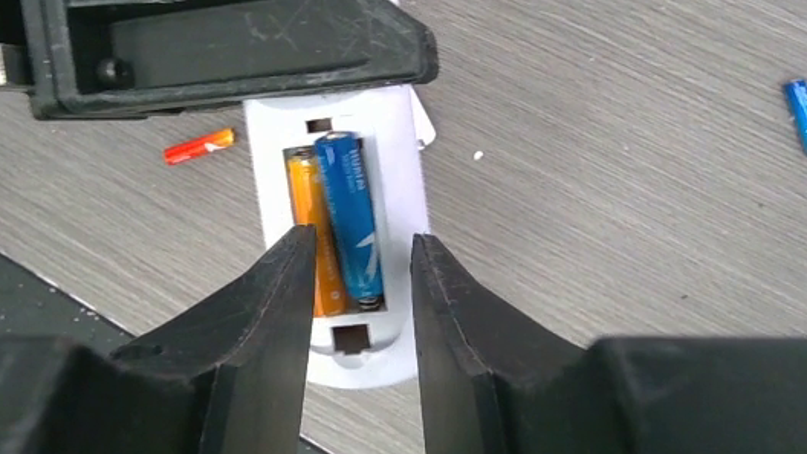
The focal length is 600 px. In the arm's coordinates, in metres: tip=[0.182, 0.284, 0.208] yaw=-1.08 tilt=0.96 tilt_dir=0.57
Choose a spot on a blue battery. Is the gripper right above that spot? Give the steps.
Blue battery: pixel (337, 150)
Spot straight below the gripper: (360, 246)
Offset right in the picture ≈ -0.006 m
Offset up in the picture ≈ 0.023 m
Picture right, in the arm's axes = (cos(yaw), sin(yaw)) = (cos(-1.08), sin(-1.08)) = (0.471, -0.882)
Picture up, in the arm's axes = (-sin(yaw), cos(yaw)) = (0.882, 0.471)
Move = offset right * picture right + offset up * picture up = -0.006 * (0.471, -0.882) + 0.023 * (0.882, 0.471) = (0.017, 0.016) m
Target = tip + move = (0.182, 0.284) + (0.017, 0.016) = (0.199, 0.300) m
Distance to move = sqrt(0.017^2 + 0.016^2) = 0.023 m
Lined up (within 0.02 m)? 0.023 >= 0.02, so no
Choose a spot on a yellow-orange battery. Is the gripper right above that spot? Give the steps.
Yellow-orange battery: pixel (311, 208)
Spot straight below the gripper: (360, 246)
Offset right in the picture ≈ -0.012 m
Offset up in the picture ≈ 0.009 m
Picture right, in the arm's axes = (cos(yaw), sin(yaw)) = (cos(-1.08), sin(-1.08)) = (0.471, -0.882)
Picture up, in the arm's axes = (-sin(yaw), cos(yaw)) = (0.882, 0.471)
Move = offset right * picture right + offset up * picture up = -0.012 * (0.471, -0.882) + 0.009 * (0.882, 0.471) = (0.002, 0.015) m
Target = tip + move = (0.182, 0.284) + (0.002, 0.015) = (0.184, 0.299) m
Distance to move = sqrt(0.002^2 + 0.015^2) = 0.015 m
Lined up (within 0.02 m)? 0.015 < 0.02, so yes
